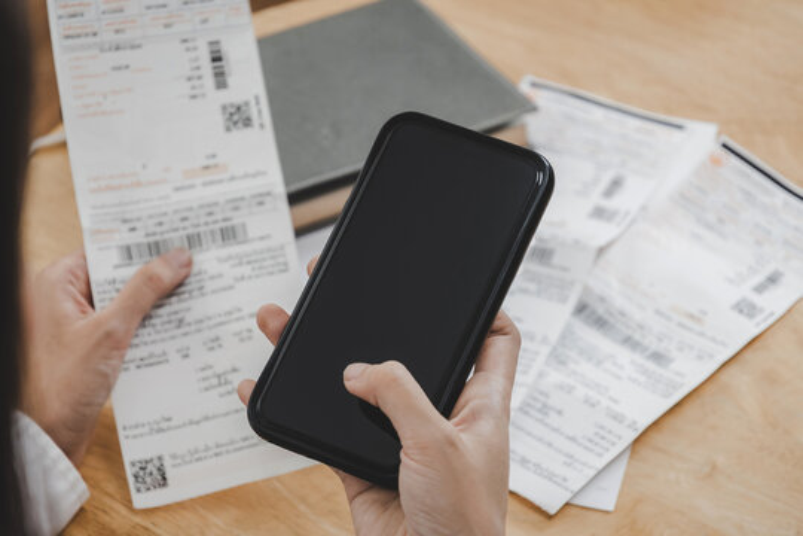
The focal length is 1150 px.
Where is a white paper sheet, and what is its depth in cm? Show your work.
Position in the image: (588, 198)
Endpoints: (513, 407), (626, 106)
Size in the image = sqrt((626 - 513)^2 + (407 - 106)^2) = 322 px
True size ≈ 16.3 cm
Distance = focal length * true size / size in the image = 1150 * 16.3 / 322 = 58.2 cm
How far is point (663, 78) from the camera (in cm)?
62.4
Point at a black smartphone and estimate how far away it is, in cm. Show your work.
Position in the image: (400, 289)
Endpoints: (299, 453), (492, 140)
Size in the image = sqrt((492 - 299)^2 + (453 - 140)^2) = 368 px
True size ≈ 14.3 cm
Distance = focal length * true size / size in the image = 1150 * 14.3 / 368 = 44.7 cm
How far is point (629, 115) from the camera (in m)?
0.606
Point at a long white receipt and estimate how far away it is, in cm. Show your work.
Position in the image: (659, 319)
Endpoints: (516, 489), (778, 176)
Size in the image = sqrt((778 - 516)^2 + (489 - 176)^2) = 408 px
True size ≈ 18.7 cm
Distance = focal length * true size / size in the image = 1150 * 18.7 / 408 = 52.7 cm
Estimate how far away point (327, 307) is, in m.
0.450
